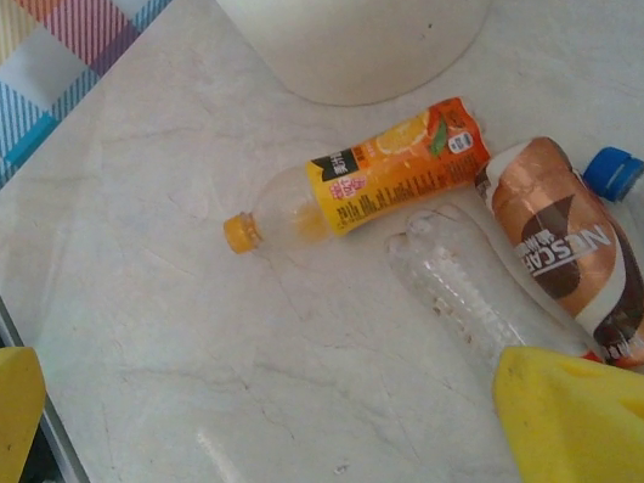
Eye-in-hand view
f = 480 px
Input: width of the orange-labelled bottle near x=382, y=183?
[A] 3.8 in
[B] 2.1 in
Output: [B]
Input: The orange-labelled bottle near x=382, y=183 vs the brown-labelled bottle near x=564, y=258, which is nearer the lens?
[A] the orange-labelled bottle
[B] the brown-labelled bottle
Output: [B]
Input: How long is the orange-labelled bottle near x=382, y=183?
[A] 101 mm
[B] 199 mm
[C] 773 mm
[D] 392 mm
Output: [B]
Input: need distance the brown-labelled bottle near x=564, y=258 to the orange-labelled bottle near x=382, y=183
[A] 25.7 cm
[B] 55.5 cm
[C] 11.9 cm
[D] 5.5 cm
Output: [C]
